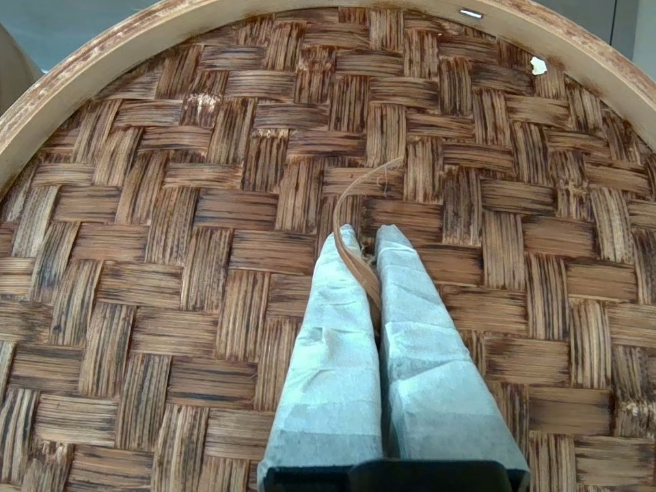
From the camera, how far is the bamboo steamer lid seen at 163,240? Around 134 mm.
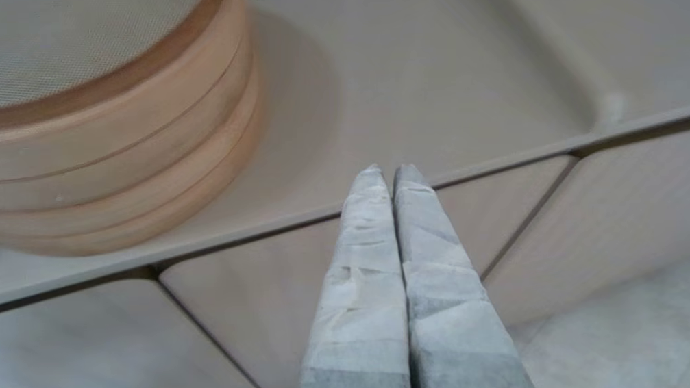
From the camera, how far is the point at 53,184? Around 260 mm.
